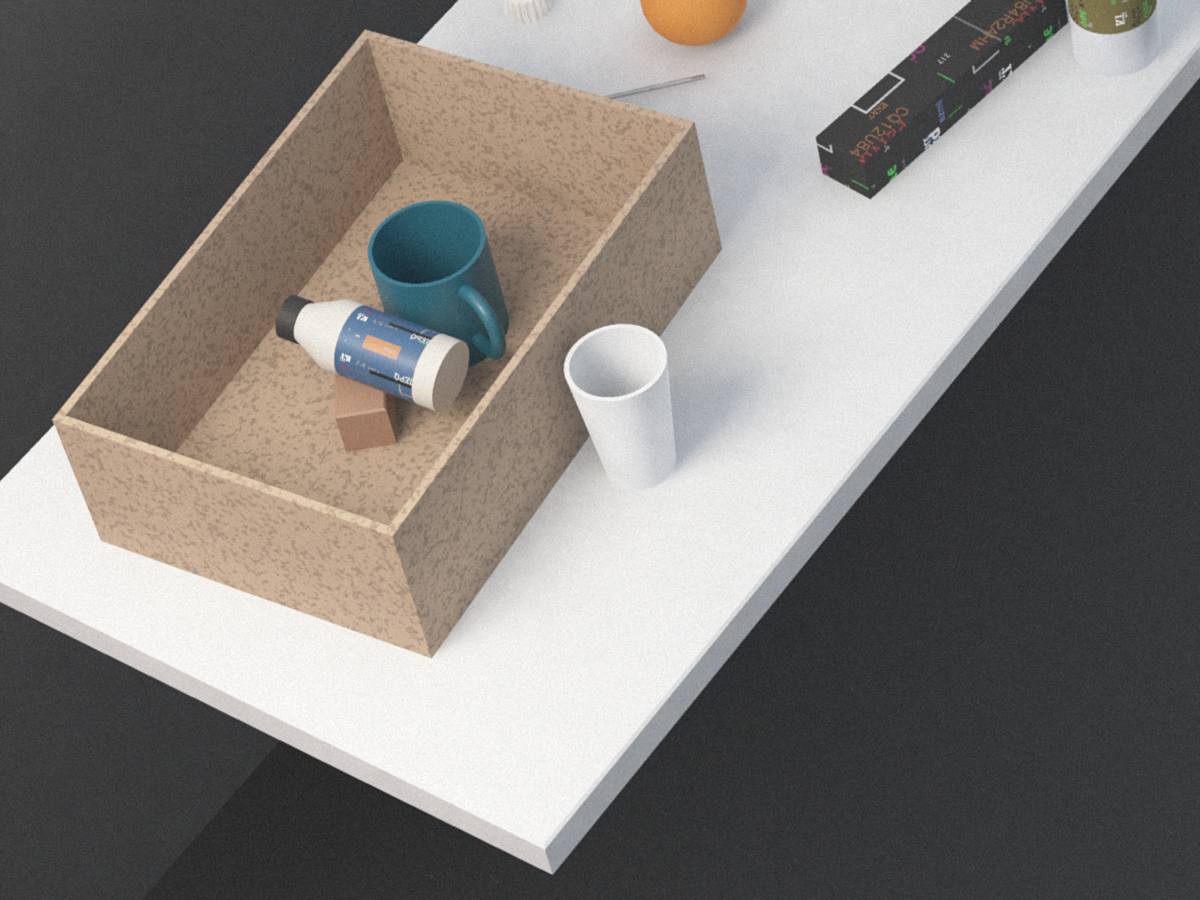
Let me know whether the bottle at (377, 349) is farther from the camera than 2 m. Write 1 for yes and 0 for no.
1
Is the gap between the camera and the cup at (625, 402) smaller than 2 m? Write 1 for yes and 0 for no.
0
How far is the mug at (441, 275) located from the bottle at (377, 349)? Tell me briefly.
Approximately 0.14 m.
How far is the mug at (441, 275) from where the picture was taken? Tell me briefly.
Looks like 2.90 m.
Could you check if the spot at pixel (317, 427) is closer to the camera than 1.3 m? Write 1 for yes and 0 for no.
0
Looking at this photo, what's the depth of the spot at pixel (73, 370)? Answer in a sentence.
Its depth is about 3.20 m.
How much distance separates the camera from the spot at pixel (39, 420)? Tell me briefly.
Estimated at 3.19 m.
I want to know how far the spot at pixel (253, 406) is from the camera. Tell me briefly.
Somewhere near 2.87 m.
